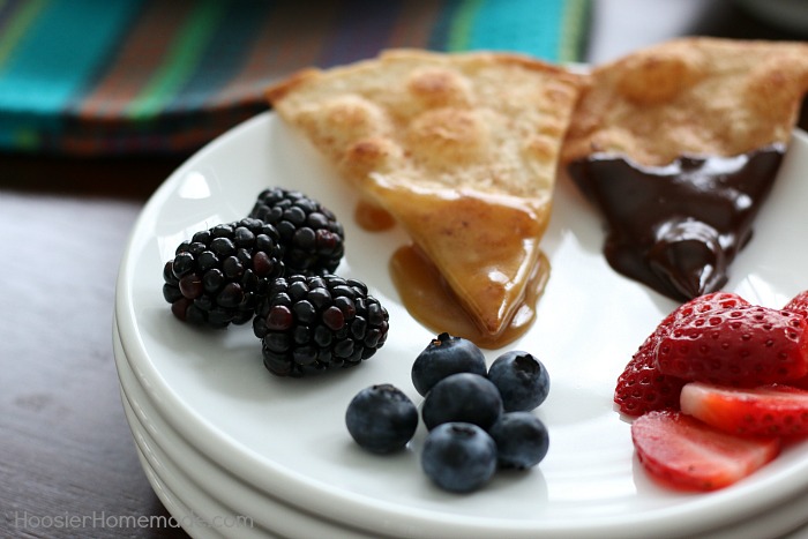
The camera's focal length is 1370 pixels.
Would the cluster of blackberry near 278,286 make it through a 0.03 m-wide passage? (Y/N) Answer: N
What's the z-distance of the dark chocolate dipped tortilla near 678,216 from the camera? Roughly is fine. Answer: 0.36 m
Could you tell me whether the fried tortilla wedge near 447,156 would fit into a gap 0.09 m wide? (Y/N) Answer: Y
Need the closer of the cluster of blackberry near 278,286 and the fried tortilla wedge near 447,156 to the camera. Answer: the cluster of blackberry
